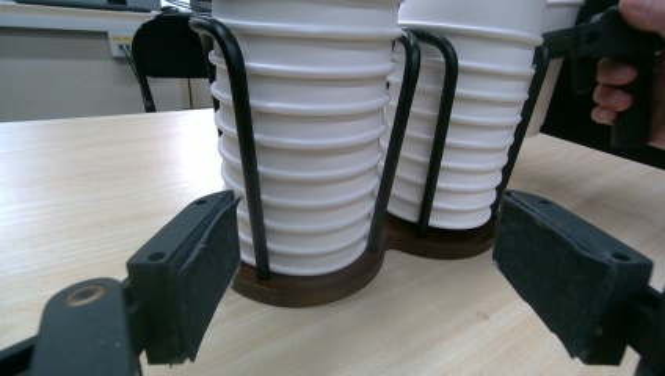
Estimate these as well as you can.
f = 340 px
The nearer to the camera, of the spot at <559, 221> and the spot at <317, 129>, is the spot at <559, 221>.
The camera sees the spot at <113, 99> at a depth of 134.4 cm.
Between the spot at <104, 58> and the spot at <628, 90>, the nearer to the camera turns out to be the spot at <628, 90>.
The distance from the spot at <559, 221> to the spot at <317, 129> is 9.2 cm.
